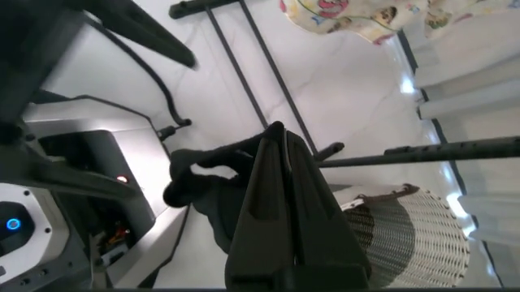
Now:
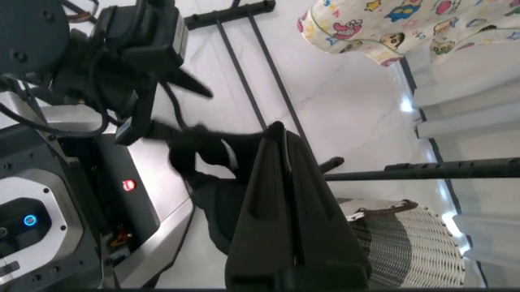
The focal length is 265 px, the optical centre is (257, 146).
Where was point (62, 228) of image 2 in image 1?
[47, 231]
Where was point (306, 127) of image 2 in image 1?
[304, 114]
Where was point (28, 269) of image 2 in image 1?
[14, 274]
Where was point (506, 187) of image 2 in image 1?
[512, 166]
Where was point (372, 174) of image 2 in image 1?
[372, 159]
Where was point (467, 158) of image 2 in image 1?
[471, 138]
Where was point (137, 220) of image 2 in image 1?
[132, 216]
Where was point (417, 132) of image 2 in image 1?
[419, 113]
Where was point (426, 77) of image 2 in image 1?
[428, 55]
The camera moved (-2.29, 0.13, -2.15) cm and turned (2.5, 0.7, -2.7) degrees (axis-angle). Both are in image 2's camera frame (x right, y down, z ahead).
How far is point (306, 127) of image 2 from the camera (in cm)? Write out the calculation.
In image 1: (304, 114)
Lens distortion: small
Corrected for the turn = (304, 114) rotated by (-2.5, -0.7, 2.7) degrees = (302, 128)
Disparity in x = 302 - 306 = -4 px, too small to triangulate
Estimated depth ≈ 109.5 cm
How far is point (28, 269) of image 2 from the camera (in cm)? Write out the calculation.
In image 1: (14, 274)
Lens distortion: small
Corrected for the turn = (14, 274) rotated by (-2.5, -0.7, 2.7) degrees = (-4, 278)
Disparity in x = -4 - 28 = -32 px
Pixels from centre = -4 - 257 = -261 px
Depth = (focal length × move right - pixels from centre × move ahead) / disparity = (265 × (-2.29) - (-261) × (-2.15)) / (-32) = (-606.85 - 561.15) / (-32) = -1168 / (-32) = 36.5 cm
